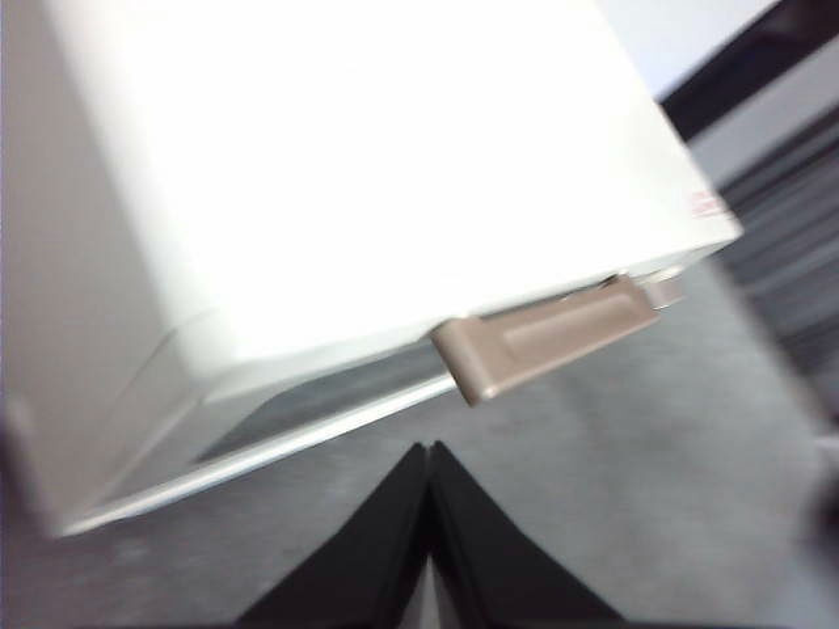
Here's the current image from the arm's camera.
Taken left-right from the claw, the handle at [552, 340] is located 4.3 cm to the right.
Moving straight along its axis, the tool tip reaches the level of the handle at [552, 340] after 9.1 cm.
